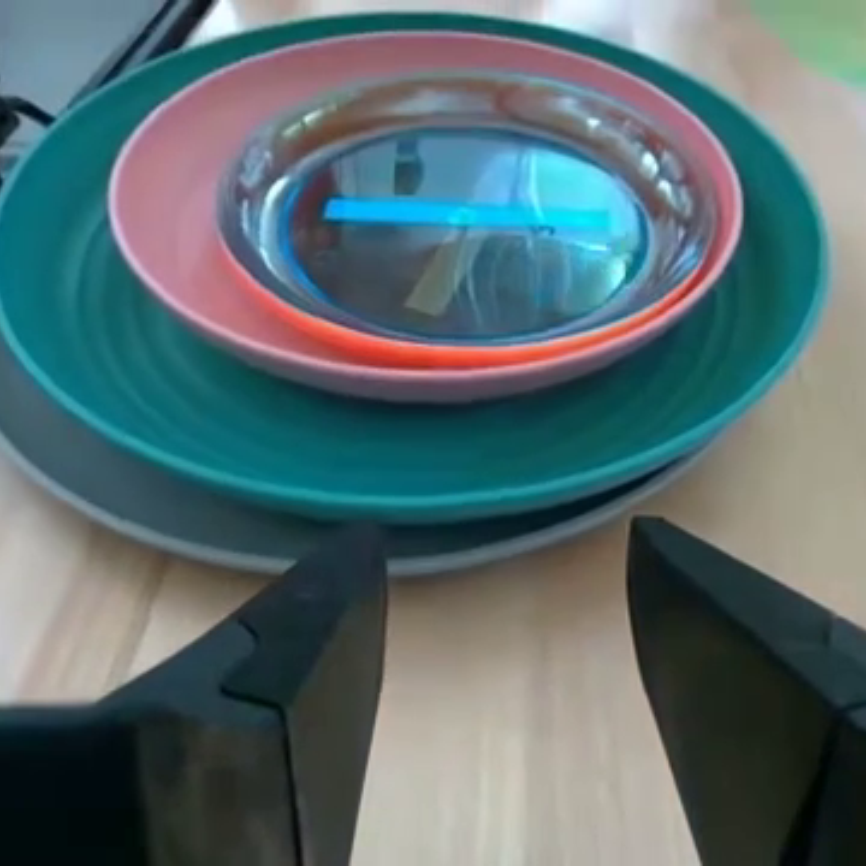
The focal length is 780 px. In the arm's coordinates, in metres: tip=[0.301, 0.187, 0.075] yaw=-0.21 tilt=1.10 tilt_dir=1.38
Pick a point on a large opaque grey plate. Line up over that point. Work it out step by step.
Large opaque grey plate: pixel (99, 491)
Going straight down, the gripper lands at: (489, 778)
Offset right in the image ≈ -0.096 m
Offset up in the image ≈ 0.061 m
Image right, in the arm's axes = (cos(yaw), sin(yaw)) = (cos(-0.21), sin(-0.21)) = (0.978, -0.208)
Image up, in the arm's axes = (-sin(yaw), cos(yaw)) = (0.208, 0.978)
Move = offset right × image right + offset up × image up = -0.096 × (0.978, -0.208) + 0.061 × (0.208, 0.978) = (-0.081, 0.080) m
Goal = tip + move = (0.301, 0.187) + (-0.081, 0.080) = (0.220, 0.267) m
Distance to move = √((-0.081)² + 0.080²) = 0.114 m
Lined up before moving (within 0.02 m)? 0.114 ≥ 0.02, so no
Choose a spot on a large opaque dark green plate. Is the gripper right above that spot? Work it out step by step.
Large opaque dark green plate: pixel (147, 362)
Going straight down, the gripper lands at: (489, 778)
Offset right in the image ≈ -0.096 m
Offset up in the image ≈ 0.109 m
Image right, in the arm's axes = (cos(yaw), sin(yaw)) = (cos(-0.21), sin(-0.21)) = (0.978, -0.208)
Image up, in the arm's axes = (-sin(yaw), cos(yaw)) = (0.208, 0.978)
Move = offset right × image right + offset up × image up = -0.096 × (0.978, -0.208) + 0.109 × (0.208, 0.978) = (-0.071, 0.127) m
Goal = tip + move = (0.301, 0.187) + (-0.071, 0.127) = (0.230, 0.314) m
Distance to move = √((-0.071)² + 0.127²) = 0.145 m
Lined up (within 0.02 m)? 0.145 ≥ 0.02, so no
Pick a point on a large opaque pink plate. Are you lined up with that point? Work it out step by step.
Large opaque pink plate: pixel (181, 220)
Going straight down, the gripper lands at: (489, 778)
Offset right in the image ≈ -0.090 m
Offset up in the image ≈ 0.153 m
Image right, in the arm's axes = (cos(yaw), sin(yaw)) = (cos(-0.21), sin(-0.21)) = (0.978, -0.208)
Image up, in the arm's axes = (-sin(yaw), cos(yaw)) = (0.208, 0.978)
Move = offset right × image right + offset up × image up = -0.090 × (0.978, -0.208) + 0.153 × (0.208, 0.978) = (-0.056, 0.168) m
Goal = tip + move = (0.301, 0.187) + (-0.056, 0.168) = (0.245, 0.355) m
Distance to move = √((-0.056)² + 0.168²) = 0.177 m
Lined up (within 0.02 m)? 0.177 ≥ 0.02, so no
